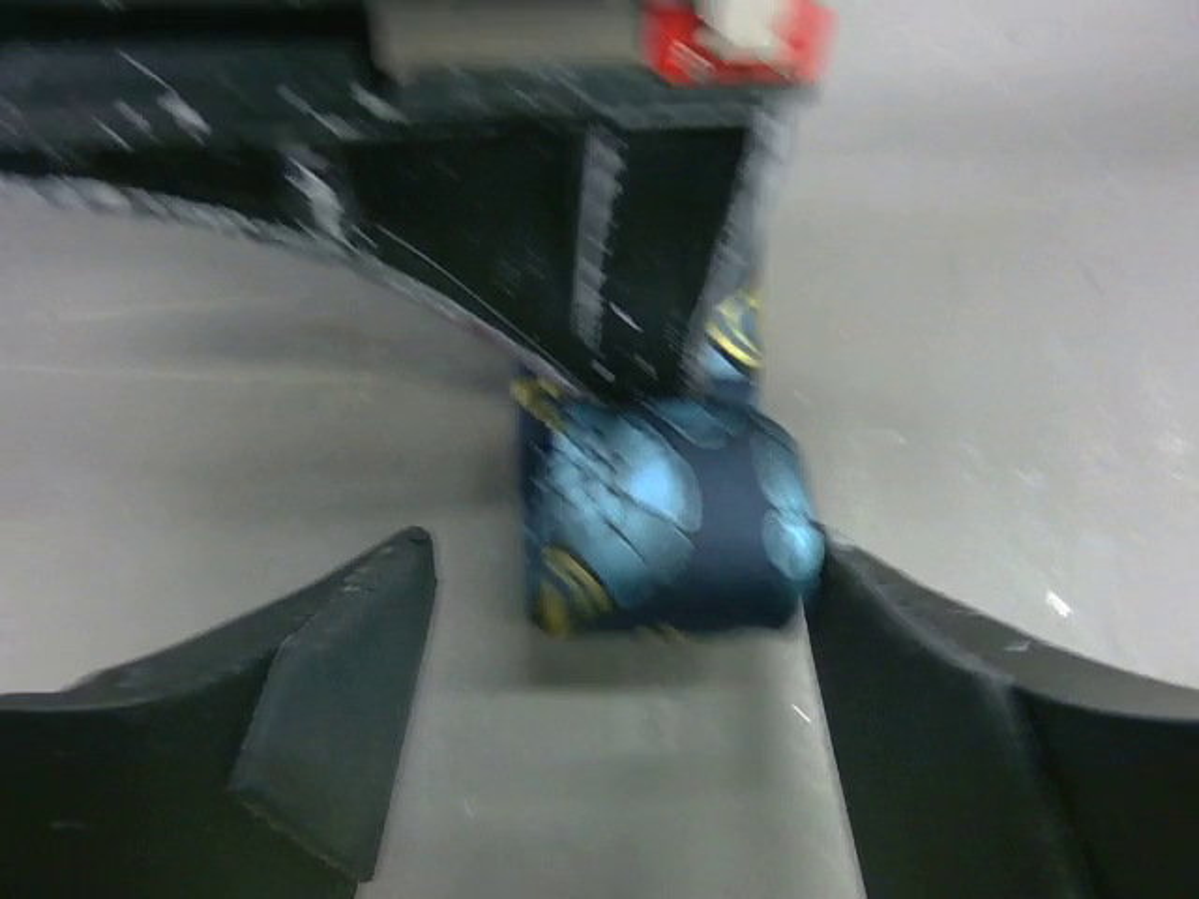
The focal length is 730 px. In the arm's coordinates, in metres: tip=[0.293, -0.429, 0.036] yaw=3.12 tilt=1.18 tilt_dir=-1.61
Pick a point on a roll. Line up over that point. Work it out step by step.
Roll: at (660, 508)
Where the gripper would land: (613, 544)
Error right in the image ≈ 0.008 m
Error up in the image ≈ 0.003 m
Image right, in the arm's axes = (cos(yaw), sin(yaw)) = (cos(3.12), sin(3.12)) = (-1.000, 0.022)
Image up, in the arm's axes = (-sin(yaw), cos(yaw)) = (-0.022, -1.000)
Move = error right × image right + error up × image up = 0.008 × (-1.000, 0.022) + 0.003 × (-0.022, -1.000) = (-0.008, -0.003) m
Goal = tip + move = (0.293, -0.429) + (-0.008, -0.003) = (0.285, -0.432) m
Distance to move = √((-0.008)² + (-0.003)²) = 0.009 m
Lined up to begin with (within 0.02 m)? 0.009 < 0.02, so yes
